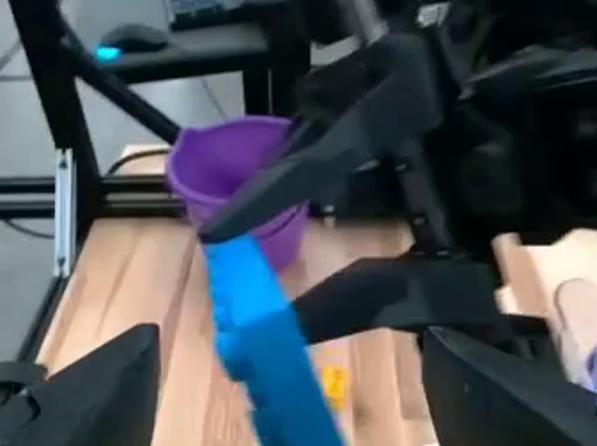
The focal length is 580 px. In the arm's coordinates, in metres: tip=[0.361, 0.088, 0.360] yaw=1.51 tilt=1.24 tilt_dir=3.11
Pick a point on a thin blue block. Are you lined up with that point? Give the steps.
Thin blue block: at (261, 342)
Where the gripper would land if it went straight down: (296, 347)
Gap right in the image ≈ -0.007 m
Gap up in the image ≈ -0.007 m
Image right, in the arm's axes = (cos(yaw), sin(yaw)) = (cos(1.51), sin(1.51)) = (0.061, 0.998)
Image up, in the arm's axes = (-sin(yaw), cos(yaw)) = (-0.998, 0.061)
Move = gap right × image right + gap up × image up = -0.007 × (0.061, 0.998) + (-0.007) × (-0.998, 0.061) = (0.007, -0.007) m
New position = tip + move = (0.361, 0.088) + (0.007, -0.007) = (0.368, 0.081) m
Length of the move = √(0.007² + (-0.007)²) = 0.010 m
Lined up (within 0.02 m)? 0.010 < 0.02, so yes
